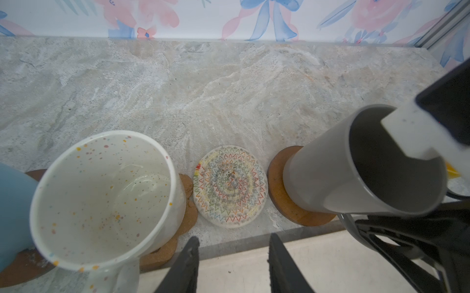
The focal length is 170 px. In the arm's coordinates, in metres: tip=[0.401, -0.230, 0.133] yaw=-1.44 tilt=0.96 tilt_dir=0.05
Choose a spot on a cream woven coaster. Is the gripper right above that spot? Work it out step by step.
Cream woven coaster: pixel (230, 187)
Where the gripper would land: (217, 244)
Gap right in the image ≈ 0.015 m
Gap up in the image ≈ 0.065 m
Image right, in the arm's axes = (cos(yaw), sin(yaw)) = (cos(-1.44), sin(-1.44)) = (0.130, -0.991)
Image up, in the arm's axes = (-sin(yaw), cos(yaw)) = (0.991, 0.130)
Move = gap right × image right + gap up × image up = 0.015 × (0.130, -0.991) + 0.065 × (0.991, 0.130) = (0.066, -0.006) m
Goal = tip + move = (0.401, -0.230) + (0.066, -0.006) = (0.467, -0.236) m
Length of the move = √(0.066² + (-0.006)²) = 0.066 m
Lined up (within 0.02 m)? 0.066 ≥ 0.02, so no
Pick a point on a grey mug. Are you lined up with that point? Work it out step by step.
Grey mug: pixel (343, 177)
Where the gripper would land: (217, 244)
Gap right in the image ≈ 0.094 m
Gap up in the image ≈ 0.045 m
Image right, in the arm's axes = (cos(yaw), sin(yaw)) = (cos(-1.44), sin(-1.44)) = (0.130, -0.991)
Image up, in the arm's axes = (-sin(yaw), cos(yaw)) = (0.991, 0.130)
Move = gap right × image right + gap up × image up = 0.094 × (0.130, -0.991) + 0.045 × (0.991, 0.130) = (0.057, -0.087) m
Goal = tip + move = (0.401, -0.230) + (0.057, -0.087) = (0.458, -0.317) m
Length of the move = √(0.057² + (-0.087)²) = 0.104 m
Lined up (within 0.02 m)? 0.104 ≥ 0.02, so no
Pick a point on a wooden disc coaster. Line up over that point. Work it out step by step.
Wooden disc coaster: pixel (277, 177)
Where the gripper would land: (217, 244)
Gap right in the image ≈ 0.080 m
Gap up in the image ≈ 0.078 m
Image right, in the arm's axes = (cos(yaw), sin(yaw)) = (cos(-1.44), sin(-1.44)) = (0.130, -0.991)
Image up, in the arm's axes = (-sin(yaw), cos(yaw)) = (0.991, 0.130)
Move = gap right × image right + gap up × image up = 0.080 × (0.130, -0.991) + 0.078 × (0.991, 0.130) = (0.088, -0.069) m
Goal = tip + move = (0.401, -0.230) + (0.088, -0.069) = (0.489, -0.299) m
Length of the move = √(0.088² + (-0.069)²) = 0.112 m
Lined up before the move (within 0.02 m)? 0.112 ≥ 0.02, so no
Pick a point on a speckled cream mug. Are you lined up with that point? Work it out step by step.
Speckled cream mug: pixel (101, 197)
Where the gripper would land: (217, 244)
Gap right in the image ≈ -0.124 m
Gap up in the image ≈ 0.041 m
Image right, in the arm's axes = (cos(yaw), sin(yaw)) = (cos(-1.44), sin(-1.44)) = (0.130, -0.991)
Image up, in the arm's axes = (-sin(yaw), cos(yaw)) = (0.991, 0.130)
Move = gap right × image right + gap up × image up = -0.124 × (0.130, -0.991) + 0.041 × (0.991, 0.130) = (0.025, 0.128) m
Goal = tip + move = (0.401, -0.230) + (0.025, 0.128) = (0.426, -0.102) m
Length of the move = √(0.025² + 0.128²) = 0.130 m
Lined up (within 0.02 m)? 0.130 ≥ 0.02, so no
